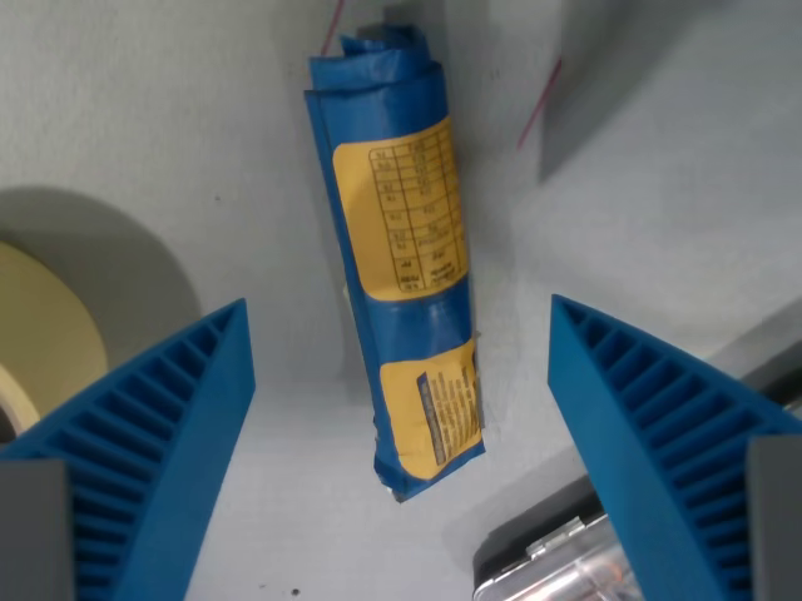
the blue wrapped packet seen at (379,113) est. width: 0.037 m
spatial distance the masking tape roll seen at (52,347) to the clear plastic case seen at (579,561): 0.203 m
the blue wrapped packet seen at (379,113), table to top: 0.030 m
